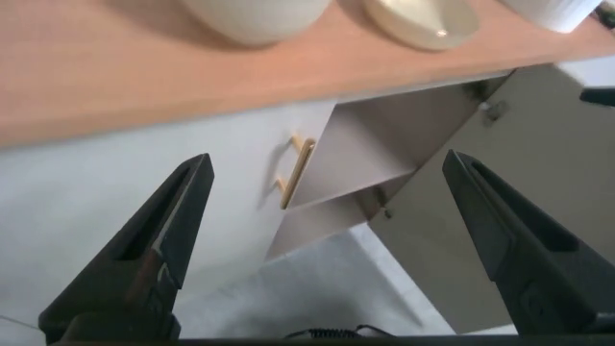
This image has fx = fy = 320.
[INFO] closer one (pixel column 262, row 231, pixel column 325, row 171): pixel column 262, row 231
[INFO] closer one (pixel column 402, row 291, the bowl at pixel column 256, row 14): the bowl at pixel column 256, row 14
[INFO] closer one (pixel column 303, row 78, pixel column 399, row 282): pixel column 303, row 78
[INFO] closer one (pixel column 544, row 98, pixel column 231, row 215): pixel column 231, row 215
